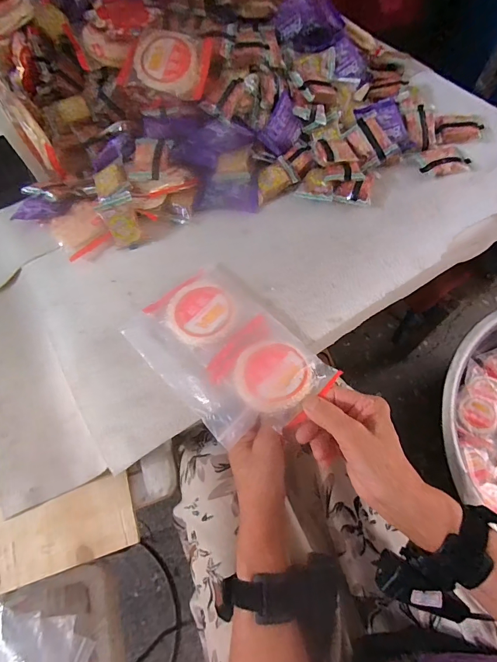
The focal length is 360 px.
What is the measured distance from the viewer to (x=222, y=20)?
0.505 meters

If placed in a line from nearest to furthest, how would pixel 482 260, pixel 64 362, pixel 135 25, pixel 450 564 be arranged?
pixel 450 564 < pixel 64 362 < pixel 135 25 < pixel 482 260

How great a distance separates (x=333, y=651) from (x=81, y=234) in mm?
537

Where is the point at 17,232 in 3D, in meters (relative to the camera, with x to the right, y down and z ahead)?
(-0.325, -0.139, 0.510)

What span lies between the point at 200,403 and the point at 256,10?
0.543 metres

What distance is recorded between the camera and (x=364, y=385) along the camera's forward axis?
89.3 centimetres

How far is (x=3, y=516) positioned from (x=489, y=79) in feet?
3.215

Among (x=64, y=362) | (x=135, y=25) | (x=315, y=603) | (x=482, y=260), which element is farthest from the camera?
(x=482, y=260)

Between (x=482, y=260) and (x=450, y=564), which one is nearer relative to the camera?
(x=450, y=564)

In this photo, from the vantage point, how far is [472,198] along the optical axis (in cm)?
47.1

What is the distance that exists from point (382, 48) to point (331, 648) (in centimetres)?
80.0

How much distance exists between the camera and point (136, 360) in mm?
400

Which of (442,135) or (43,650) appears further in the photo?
(442,135)

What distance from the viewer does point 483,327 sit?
78.0 centimetres

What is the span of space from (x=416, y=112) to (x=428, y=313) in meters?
0.385

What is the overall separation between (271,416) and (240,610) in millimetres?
168

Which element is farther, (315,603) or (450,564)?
(315,603)

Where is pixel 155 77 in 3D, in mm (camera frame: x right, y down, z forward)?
(-116, -313, 452)

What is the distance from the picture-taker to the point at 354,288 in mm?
431

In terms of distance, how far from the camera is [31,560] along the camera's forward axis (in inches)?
14.62

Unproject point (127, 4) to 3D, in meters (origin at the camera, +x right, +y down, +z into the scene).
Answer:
(-0.161, -0.435, 0.486)

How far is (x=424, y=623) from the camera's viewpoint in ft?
1.137

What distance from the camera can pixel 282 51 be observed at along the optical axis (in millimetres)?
521
